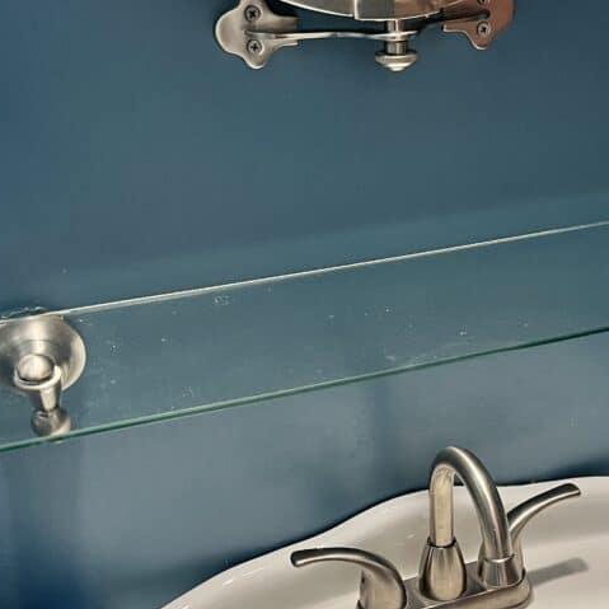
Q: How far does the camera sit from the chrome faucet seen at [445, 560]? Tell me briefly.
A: About 1.135 m from the camera.
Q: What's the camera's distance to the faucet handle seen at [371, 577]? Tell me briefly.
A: Depth: 1.135 m.
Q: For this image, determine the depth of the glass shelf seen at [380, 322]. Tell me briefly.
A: Maybe 1.101 m.
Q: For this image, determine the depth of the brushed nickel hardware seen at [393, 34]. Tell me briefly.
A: I'd say 1.028 m.
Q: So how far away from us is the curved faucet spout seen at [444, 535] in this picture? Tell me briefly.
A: About 1.128 m from the camera.
